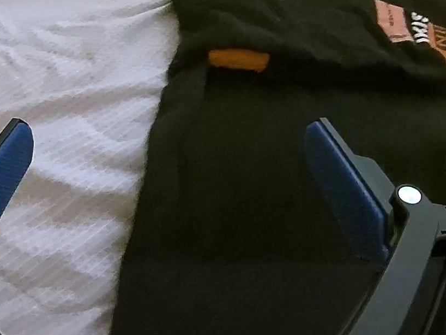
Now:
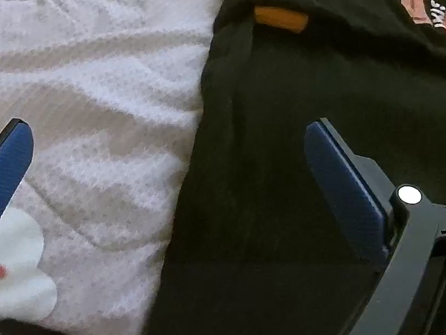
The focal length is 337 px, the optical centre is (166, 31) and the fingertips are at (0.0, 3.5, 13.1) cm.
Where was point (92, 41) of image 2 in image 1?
[39, 103]
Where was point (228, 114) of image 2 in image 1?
[170, 177]
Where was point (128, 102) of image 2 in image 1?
[69, 169]
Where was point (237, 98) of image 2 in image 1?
[184, 157]
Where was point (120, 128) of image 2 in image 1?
[60, 197]
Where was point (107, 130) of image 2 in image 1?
[48, 200]
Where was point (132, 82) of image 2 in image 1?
[75, 146]
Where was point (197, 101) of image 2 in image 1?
[143, 162]
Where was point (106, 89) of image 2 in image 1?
[48, 156]
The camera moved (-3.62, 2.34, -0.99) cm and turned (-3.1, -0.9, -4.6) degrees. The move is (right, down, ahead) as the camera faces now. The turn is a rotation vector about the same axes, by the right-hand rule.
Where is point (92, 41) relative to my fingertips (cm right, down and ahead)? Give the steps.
Match in image 1: (39, 103)
Lens distortion: too large to triangulate
Depth ≈ 22.3 cm
Right of the camera = (x − centre x) × depth / focal length = (92 − 166) × 22.3 / 337 = -4.9 cm
Down from the camera = (y − centre y) × depth / focal length = (41 − 31) × 22.3 / 337 = 0.7 cm
From the fingertips = (right, down, depth) − fingertips = (-4.9, 0.7, 22.3) − (0.0, 3.5, 13.1) = (-4.9, -2.8, 9.2) cm
Between the fingers? no
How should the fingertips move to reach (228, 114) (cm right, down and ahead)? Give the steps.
Match in image 1: (170, 177)
Lens distortion: significant, but it mostly cancels in the depth
Without the rotation = (170, 177) rotated by (3.1, 0.9, 4.6) degrees = (164, 156)
Shift in x = 164 − 228 = -64 px
Pixels from centre = 164 − 166 = -2 px
Depth = (focal length × move right − pixels from centre × move ahead) / shift = (337 × (-3.62) − (-2) × (-0.99)) / (-64) = (-1219.94 − 1.98) / (-64) = -1221.92 / (-64) = 19.1 cm
Right of the camera = (x − centre x) × depth / focal length = (228 − 166) × 19.1 / 337 = 3.5 cm
Down from the camera = (y − centre y) × depth / focal length = (114 − 31) × 19.1 / 337 = 4.7 cm
From the fingertips = (right, down, depth) − fingertips = (3.5, 4.7, 19.1) − (0.0, 3.5, 13.1) = (3.5, 1.2, 6.0) cm
Between the fingers? no
